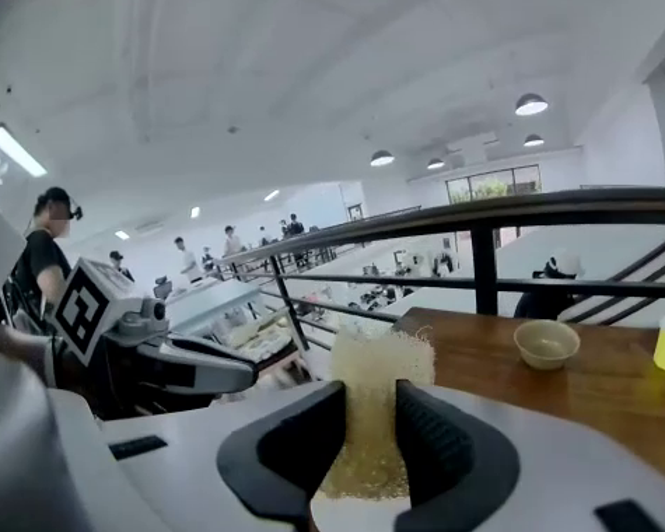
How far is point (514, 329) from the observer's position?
360 millimetres

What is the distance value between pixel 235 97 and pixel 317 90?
4.606 feet

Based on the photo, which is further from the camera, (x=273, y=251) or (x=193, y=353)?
(x=273, y=251)

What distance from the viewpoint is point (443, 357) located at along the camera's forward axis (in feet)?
1.245

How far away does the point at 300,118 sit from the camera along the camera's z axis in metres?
3.971

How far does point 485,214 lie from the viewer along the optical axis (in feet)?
1.444

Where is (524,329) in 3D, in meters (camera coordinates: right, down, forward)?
(0.356, 0.119, 0.289)

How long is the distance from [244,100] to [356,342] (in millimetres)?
4433

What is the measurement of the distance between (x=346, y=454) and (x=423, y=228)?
60.9cm

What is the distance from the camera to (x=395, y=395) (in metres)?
0.093

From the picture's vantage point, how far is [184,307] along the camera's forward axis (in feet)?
5.654

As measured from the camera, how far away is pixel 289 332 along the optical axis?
1436 millimetres

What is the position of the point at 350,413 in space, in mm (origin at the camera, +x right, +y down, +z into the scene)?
(7, 78, 97)

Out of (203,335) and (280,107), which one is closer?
(203,335)

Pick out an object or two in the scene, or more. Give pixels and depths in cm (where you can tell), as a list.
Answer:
- plate (360, 527)
- sponge (371, 406): 9.6 cm

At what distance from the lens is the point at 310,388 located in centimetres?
9.5

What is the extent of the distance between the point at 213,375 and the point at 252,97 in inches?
172.41

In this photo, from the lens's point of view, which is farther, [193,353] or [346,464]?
[193,353]
